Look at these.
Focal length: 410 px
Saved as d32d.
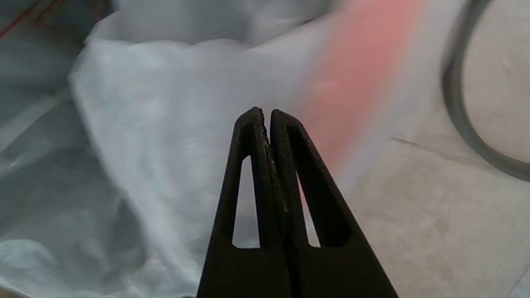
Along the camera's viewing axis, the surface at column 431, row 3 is 15.3 inches out.
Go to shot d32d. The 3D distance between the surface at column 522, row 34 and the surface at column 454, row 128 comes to 4.2 inches.
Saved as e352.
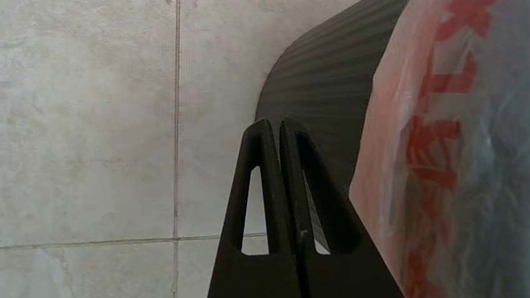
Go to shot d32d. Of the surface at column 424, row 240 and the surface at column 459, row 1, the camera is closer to the surface at column 459, row 1.
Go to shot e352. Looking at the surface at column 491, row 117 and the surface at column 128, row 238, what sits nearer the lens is the surface at column 491, row 117.
